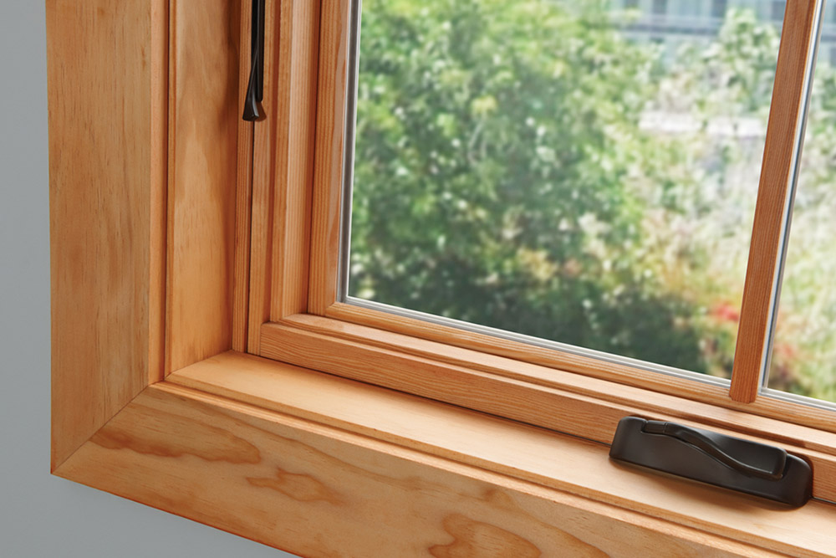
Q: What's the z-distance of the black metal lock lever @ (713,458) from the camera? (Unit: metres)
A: Depth: 0.76 metres.
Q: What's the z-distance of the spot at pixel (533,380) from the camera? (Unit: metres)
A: Depth: 0.84 metres.
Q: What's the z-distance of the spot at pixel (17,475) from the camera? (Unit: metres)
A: Depth: 0.98 metres.
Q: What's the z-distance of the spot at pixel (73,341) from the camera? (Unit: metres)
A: Depth: 0.89 metres.
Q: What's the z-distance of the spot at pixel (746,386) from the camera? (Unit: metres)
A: Depth: 0.79 metres.
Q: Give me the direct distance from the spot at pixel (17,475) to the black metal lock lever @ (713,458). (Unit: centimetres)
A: Roughly 57 centimetres in a straight line.
